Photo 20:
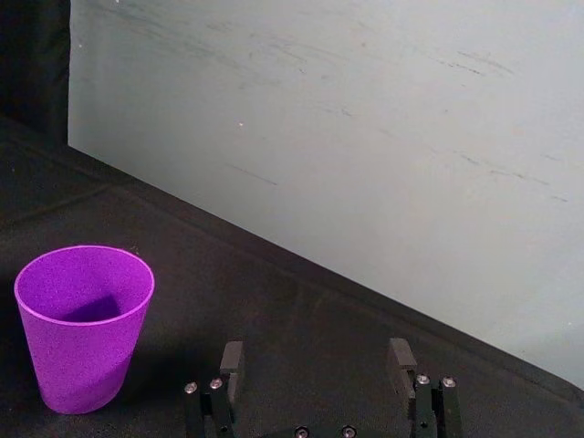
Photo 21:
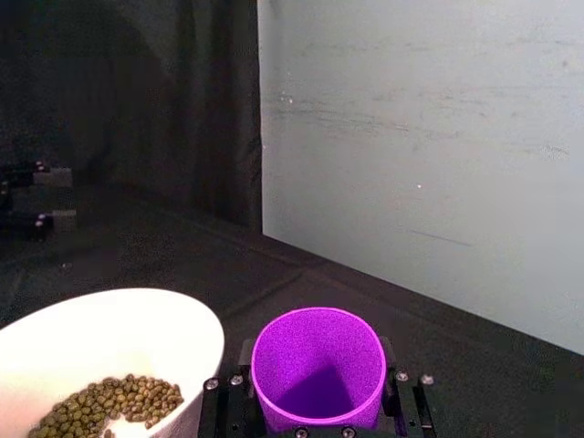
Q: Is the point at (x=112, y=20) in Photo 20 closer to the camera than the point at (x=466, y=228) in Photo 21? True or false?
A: False
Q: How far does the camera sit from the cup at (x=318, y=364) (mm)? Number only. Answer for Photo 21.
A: 166
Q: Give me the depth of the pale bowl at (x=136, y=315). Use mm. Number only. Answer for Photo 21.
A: 248
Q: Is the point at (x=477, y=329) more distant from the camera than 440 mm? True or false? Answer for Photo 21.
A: False
